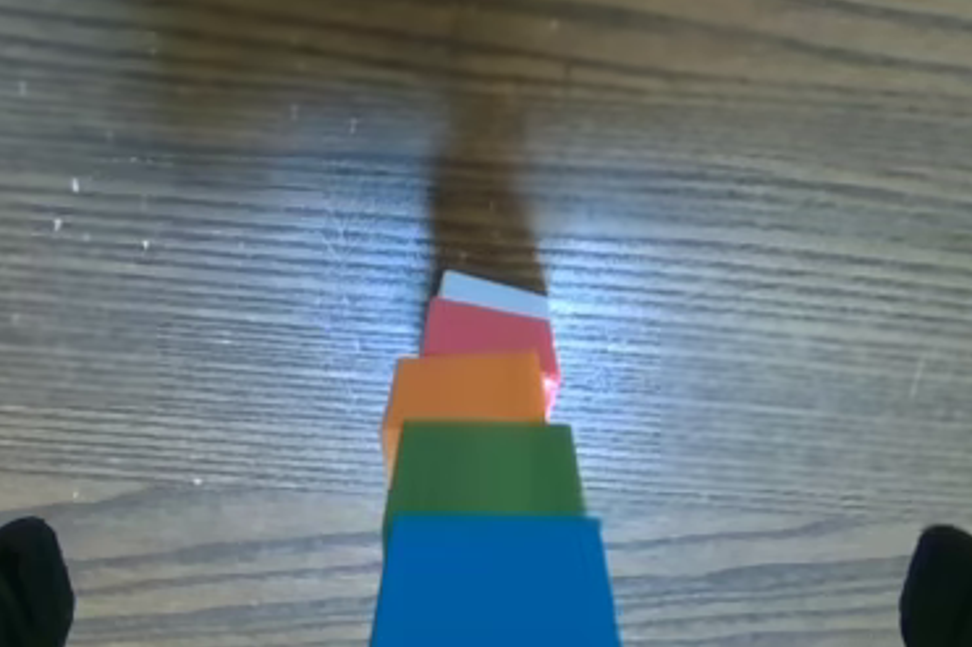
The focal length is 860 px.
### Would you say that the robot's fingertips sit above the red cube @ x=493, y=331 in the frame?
No

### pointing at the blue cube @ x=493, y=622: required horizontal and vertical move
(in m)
0.000 m to the right; 0.008 m down

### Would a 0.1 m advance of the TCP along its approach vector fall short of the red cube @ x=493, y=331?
No

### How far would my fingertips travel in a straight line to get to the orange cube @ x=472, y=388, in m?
Approximately 0.048 m

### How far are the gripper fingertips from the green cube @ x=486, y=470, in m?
Approximately 0.025 m

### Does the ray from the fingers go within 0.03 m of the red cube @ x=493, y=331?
Yes

